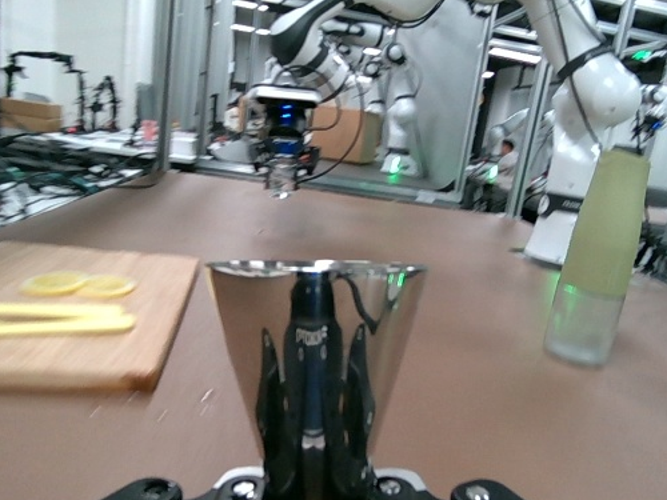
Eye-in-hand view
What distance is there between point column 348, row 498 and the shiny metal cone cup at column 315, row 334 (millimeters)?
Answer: 37
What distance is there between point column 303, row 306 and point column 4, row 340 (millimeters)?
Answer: 403
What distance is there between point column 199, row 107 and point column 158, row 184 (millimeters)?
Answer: 957
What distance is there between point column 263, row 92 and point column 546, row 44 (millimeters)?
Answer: 510
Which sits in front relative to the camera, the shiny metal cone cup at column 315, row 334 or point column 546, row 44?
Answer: shiny metal cone cup at column 315, row 334
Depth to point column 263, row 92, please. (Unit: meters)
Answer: 0.849
